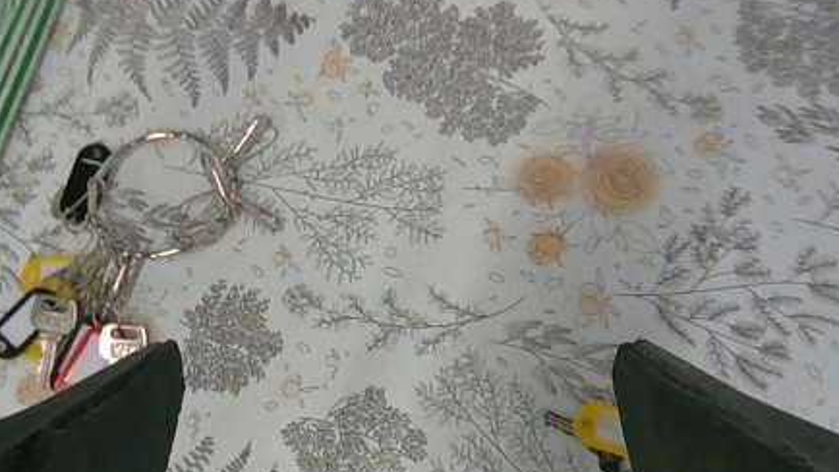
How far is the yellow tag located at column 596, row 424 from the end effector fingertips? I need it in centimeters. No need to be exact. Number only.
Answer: 26
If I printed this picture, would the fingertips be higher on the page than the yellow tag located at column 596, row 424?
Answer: yes
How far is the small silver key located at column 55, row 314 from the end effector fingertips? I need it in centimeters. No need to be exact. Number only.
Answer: 34
